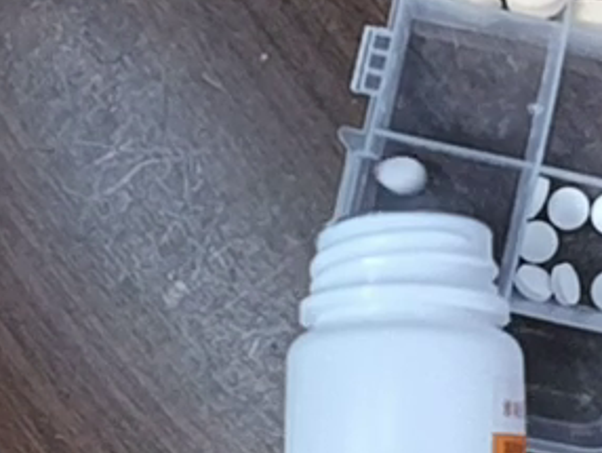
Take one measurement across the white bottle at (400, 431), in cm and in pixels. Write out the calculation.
Actual span ≈ 3.0 cm
Endpoints: (287, 431), (525, 431)
Span in the image = 525 - 287 = 238 px
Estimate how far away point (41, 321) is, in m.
0.148
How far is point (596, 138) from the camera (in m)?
0.137
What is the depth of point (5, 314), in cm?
14.9
